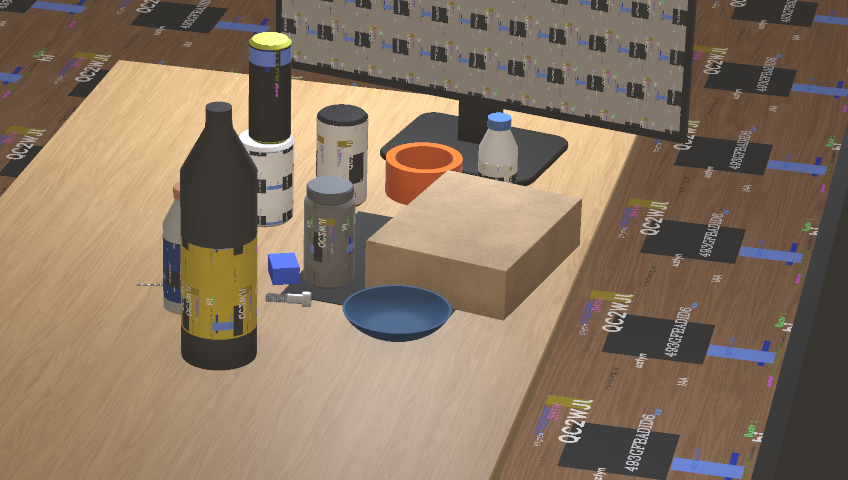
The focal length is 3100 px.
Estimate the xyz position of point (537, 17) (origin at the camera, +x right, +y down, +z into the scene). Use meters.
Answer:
(0.148, -0.290, 4.044)

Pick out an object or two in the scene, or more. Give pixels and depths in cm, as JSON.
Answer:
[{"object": "bowl", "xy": [397, 312], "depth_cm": 370.8}, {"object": "jar", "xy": [329, 232], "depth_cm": 373.1}]

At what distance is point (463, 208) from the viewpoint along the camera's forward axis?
12.592ft

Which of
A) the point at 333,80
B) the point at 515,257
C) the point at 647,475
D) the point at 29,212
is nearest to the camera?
the point at 515,257

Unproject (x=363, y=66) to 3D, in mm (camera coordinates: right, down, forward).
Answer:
(-82, -234, 4181)

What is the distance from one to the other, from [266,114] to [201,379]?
45.4cm

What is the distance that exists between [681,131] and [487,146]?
10.75 inches

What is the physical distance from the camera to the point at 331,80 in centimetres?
617.9

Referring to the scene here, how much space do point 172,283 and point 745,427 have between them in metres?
1.49

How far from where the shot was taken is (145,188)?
403.0 cm

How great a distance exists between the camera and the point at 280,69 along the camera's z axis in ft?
12.63

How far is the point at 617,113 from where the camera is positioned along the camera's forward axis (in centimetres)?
405.0

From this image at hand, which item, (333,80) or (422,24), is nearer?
(422,24)

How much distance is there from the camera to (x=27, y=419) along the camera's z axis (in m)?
3.45

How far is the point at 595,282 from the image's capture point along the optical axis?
537.3 centimetres

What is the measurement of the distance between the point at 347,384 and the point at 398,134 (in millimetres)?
710

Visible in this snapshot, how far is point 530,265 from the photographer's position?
375.2cm

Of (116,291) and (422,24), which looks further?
(422,24)
